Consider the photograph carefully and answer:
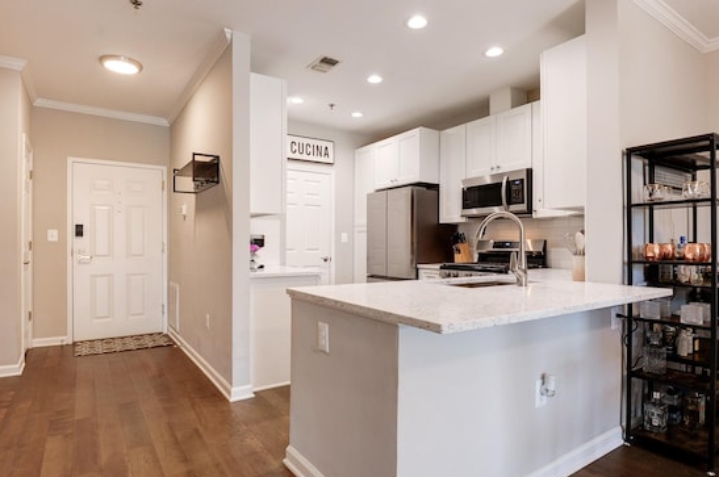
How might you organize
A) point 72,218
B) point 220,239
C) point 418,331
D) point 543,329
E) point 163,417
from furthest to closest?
point 72,218
point 220,239
point 163,417
point 543,329
point 418,331

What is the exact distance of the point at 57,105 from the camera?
177 inches

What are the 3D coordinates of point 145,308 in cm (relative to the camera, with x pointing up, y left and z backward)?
(-81, 250, -500)

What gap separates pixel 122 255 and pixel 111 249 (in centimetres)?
14

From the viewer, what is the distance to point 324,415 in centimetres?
186

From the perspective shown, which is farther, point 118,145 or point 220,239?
point 118,145

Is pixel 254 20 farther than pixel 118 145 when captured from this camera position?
No

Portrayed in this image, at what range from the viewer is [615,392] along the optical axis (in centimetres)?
243

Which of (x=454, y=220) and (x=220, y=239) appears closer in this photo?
(x=220, y=239)

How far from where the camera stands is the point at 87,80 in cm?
388

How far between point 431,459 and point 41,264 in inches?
184

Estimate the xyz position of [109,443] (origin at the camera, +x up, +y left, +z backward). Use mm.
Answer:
(-1121, 1367, -2343)

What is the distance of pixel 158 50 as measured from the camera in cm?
328

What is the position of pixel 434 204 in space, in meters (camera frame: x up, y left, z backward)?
(0.39, -0.84, -4.90)

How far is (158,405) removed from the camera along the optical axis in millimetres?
2889

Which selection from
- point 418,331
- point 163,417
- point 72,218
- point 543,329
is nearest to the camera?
point 418,331

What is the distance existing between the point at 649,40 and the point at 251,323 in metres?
3.20

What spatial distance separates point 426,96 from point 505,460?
11.4ft

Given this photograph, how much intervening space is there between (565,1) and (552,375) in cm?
218

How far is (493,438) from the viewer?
1776 mm

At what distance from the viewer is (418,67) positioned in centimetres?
366

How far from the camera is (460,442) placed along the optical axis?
165 centimetres

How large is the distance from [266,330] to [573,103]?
2.66 metres
